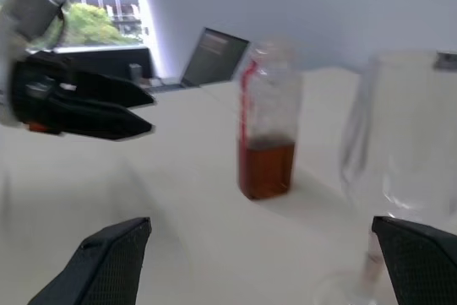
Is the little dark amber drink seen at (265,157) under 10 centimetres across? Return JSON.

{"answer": true}

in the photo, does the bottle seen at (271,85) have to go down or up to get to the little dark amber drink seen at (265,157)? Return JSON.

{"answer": "down"}

